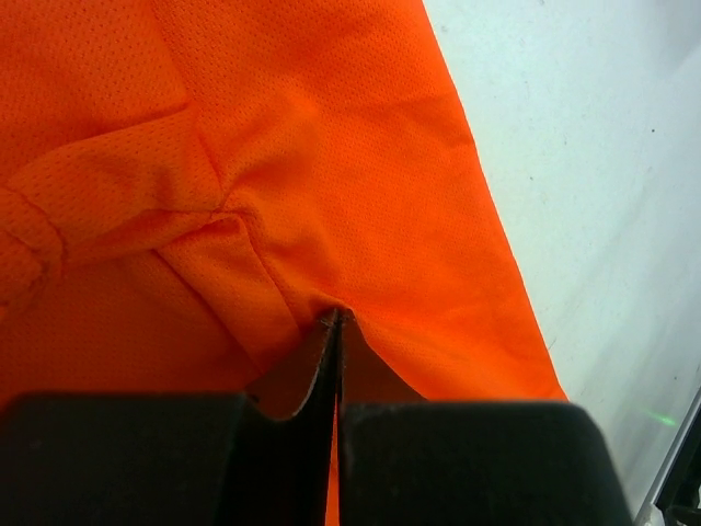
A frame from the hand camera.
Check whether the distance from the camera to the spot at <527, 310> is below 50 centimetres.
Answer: Yep
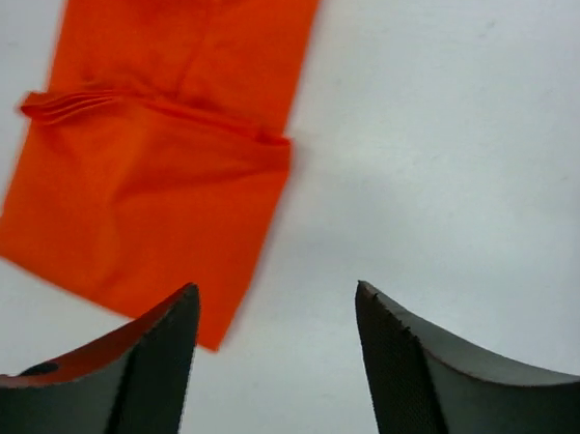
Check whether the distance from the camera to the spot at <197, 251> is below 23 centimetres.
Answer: Nope
